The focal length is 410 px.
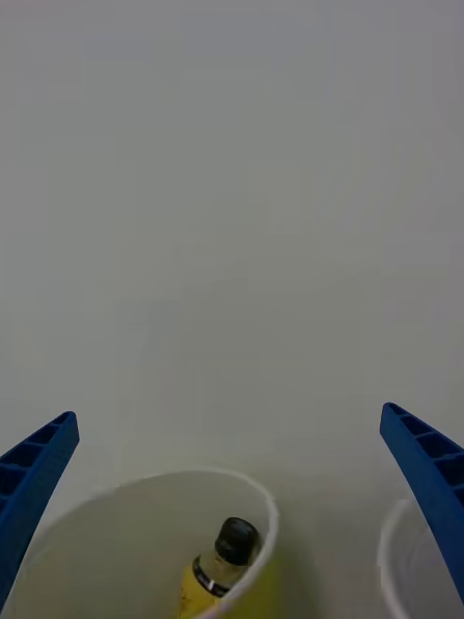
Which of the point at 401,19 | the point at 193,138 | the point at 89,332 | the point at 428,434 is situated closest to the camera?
the point at 428,434

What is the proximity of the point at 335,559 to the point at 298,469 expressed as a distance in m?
0.087

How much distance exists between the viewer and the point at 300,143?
33.9 centimetres

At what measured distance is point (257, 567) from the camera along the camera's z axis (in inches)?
9.75

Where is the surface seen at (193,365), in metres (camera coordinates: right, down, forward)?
(-0.037, 0.053, 0.395)

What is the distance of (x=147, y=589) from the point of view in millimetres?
350

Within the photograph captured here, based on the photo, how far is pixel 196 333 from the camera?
0.389m

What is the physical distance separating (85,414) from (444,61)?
0.476 metres

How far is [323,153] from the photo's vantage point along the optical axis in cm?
33.3

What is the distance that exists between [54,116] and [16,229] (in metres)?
0.136

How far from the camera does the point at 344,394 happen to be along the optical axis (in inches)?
13.14

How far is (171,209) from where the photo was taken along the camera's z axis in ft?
1.272

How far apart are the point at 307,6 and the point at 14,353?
49.0 centimetres

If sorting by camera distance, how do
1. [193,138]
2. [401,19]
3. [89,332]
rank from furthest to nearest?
[89,332] > [193,138] > [401,19]

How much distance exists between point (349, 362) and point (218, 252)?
148 millimetres

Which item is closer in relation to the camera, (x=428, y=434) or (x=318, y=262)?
(x=428, y=434)

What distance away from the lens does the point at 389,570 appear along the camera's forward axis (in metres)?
0.235

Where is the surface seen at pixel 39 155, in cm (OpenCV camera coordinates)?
(-21.4, -17.2, 44.5)

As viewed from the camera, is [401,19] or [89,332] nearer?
[401,19]

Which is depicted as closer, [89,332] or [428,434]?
[428,434]

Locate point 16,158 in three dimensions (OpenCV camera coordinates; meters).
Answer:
(-0.248, -0.174, 0.459)

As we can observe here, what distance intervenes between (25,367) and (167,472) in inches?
9.66

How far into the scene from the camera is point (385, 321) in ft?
1.028
